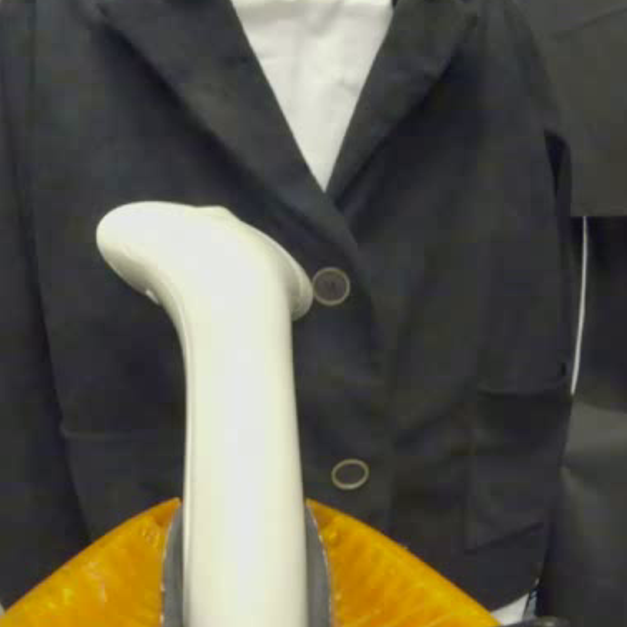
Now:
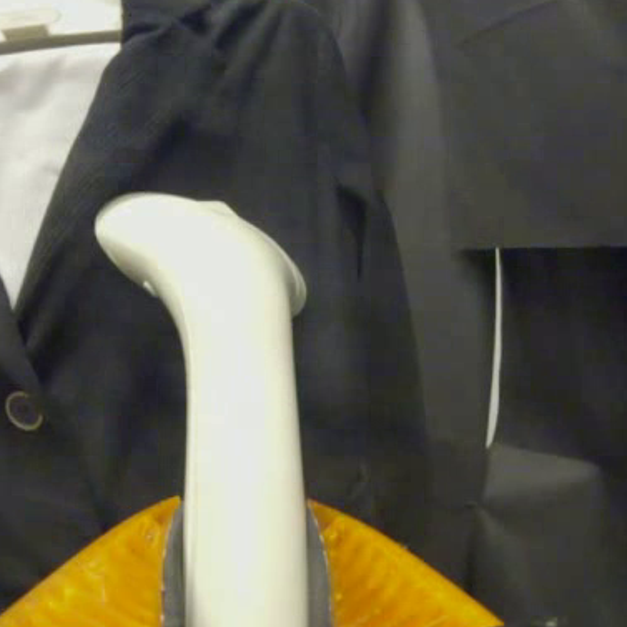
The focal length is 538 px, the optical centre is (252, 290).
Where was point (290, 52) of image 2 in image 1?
[501, 21]
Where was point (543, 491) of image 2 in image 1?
[618, 447]
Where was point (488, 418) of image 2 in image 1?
[570, 377]
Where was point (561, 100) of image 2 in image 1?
out of view
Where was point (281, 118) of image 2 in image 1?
[506, 74]
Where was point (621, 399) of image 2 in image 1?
out of view
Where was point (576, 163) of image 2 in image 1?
out of view
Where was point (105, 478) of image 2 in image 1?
[386, 350]
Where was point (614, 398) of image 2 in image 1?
out of view
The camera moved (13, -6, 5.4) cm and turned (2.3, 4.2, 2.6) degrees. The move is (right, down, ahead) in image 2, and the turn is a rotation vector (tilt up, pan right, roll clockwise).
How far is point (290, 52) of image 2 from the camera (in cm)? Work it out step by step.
In image 1: (501, 21)
Lens distortion: too large to triangulate
Estimated depth ≈ 28.9 cm
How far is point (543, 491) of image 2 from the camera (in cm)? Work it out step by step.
In image 1: (618, 447)
Lens distortion: too large to triangulate
Estimated depth ≈ 72.3 cm
